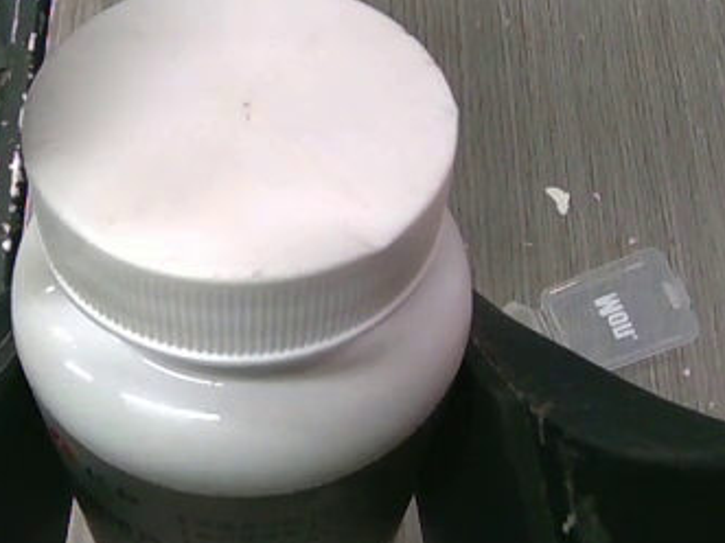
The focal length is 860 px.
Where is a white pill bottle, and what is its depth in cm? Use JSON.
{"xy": [242, 296], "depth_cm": 6.9}
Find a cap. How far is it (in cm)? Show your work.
Position in the image: (237, 139)
Edges: (23, 133), (442, 203)
Apparent size = sqrt((442 - 23)^2 + (203 - 133)^2) = 425 px
Physical size ≈ 3.7 cm
Distance = focal length * physical size / apparent size = 860 * 3.7 / 425 = 7.5 cm
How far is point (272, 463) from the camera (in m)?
0.081
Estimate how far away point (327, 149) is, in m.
0.075
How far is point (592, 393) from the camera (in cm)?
8.3
